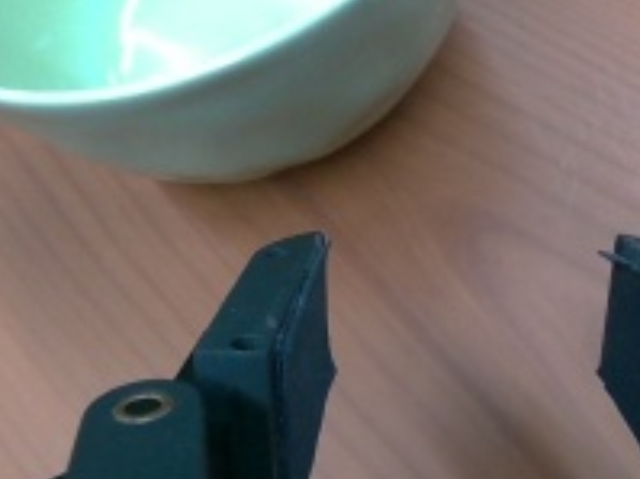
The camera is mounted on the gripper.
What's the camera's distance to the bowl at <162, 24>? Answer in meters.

I'd say 0.187 m.

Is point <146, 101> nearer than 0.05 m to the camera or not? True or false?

false

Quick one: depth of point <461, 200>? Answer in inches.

The camera is 6.0 in from point <461, 200>.

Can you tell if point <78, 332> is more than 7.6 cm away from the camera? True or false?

true

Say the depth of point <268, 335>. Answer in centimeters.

The depth is 7.7 cm.

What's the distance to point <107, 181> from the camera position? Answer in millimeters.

181 mm.

